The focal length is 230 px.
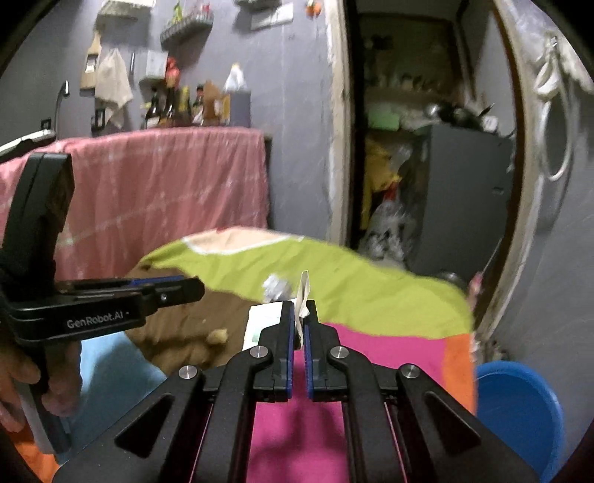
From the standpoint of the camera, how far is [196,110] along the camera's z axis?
2.309 ft

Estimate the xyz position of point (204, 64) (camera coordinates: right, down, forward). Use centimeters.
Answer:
(-38.0, -77.1, 67.5)

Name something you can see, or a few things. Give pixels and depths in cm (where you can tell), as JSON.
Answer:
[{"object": "crumpled foil ball", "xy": [276, 287], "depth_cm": 24.8}, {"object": "folded paper wrapper", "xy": [303, 294]}]

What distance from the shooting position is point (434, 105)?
1330 millimetres

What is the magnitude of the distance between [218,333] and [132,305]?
0.143 m

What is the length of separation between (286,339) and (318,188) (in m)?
0.694

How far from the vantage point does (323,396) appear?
60 mm

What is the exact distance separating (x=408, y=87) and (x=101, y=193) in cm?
206.4

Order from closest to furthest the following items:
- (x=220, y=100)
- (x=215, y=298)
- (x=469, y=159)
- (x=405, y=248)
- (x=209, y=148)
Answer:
(x=215, y=298), (x=209, y=148), (x=220, y=100), (x=469, y=159), (x=405, y=248)

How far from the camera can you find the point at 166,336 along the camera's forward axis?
20.4 centimetres

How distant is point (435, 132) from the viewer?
76.7 centimetres

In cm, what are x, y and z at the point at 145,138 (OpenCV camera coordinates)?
(-26.6, -19.5, 30.8)

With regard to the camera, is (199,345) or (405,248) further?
(405,248)

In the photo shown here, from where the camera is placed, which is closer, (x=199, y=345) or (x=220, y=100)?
(x=199, y=345)

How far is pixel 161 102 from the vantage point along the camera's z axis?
643 mm

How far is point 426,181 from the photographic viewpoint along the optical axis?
916mm

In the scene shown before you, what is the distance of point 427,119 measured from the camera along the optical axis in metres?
1.408

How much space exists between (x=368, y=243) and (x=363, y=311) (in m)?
1.352
